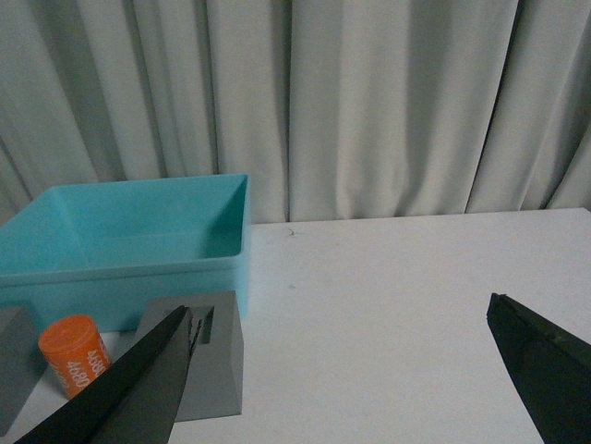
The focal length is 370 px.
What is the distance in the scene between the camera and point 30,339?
38.3cm

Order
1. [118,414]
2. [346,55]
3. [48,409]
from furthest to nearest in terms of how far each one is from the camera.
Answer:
1. [346,55]
2. [48,409]
3. [118,414]

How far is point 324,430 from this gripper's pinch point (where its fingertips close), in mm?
290

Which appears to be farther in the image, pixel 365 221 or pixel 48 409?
pixel 365 221

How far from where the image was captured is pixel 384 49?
0.52 meters

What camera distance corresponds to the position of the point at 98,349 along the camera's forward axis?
34.7 centimetres

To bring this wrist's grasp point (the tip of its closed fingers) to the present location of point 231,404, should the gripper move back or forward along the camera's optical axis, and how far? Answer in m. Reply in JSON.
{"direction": "forward", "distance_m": 0.241}

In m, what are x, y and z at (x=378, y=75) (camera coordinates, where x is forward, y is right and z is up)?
(0.535, 0.120, 0.220)

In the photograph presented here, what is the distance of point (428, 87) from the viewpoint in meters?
0.54

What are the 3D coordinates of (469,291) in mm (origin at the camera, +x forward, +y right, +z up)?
(493, 233, -88)

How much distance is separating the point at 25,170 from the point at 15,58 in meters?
0.17

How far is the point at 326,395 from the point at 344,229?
1.039 feet

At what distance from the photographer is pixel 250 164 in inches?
23.32

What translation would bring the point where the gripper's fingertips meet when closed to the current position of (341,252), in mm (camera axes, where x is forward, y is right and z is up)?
(479, 63, -18)

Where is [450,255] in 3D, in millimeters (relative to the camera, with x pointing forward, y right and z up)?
(562, 236, -45)

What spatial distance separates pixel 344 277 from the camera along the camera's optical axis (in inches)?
20.70

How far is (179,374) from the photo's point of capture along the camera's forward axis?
9.0 centimetres

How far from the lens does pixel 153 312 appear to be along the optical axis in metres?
0.36

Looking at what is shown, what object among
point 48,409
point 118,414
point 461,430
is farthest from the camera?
point 48,409

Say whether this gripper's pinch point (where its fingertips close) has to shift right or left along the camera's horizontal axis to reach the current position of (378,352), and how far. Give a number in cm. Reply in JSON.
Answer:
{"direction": "right", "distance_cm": 8.4}

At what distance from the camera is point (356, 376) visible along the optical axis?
0.39m

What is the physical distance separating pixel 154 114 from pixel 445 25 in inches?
17.05

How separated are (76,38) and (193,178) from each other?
9.49 inches

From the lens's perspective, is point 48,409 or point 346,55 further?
point 346,55

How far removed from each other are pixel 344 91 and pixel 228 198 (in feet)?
0.81

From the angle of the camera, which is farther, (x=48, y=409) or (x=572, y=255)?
(x=572, y=255)

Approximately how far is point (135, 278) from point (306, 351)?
0.673 feet
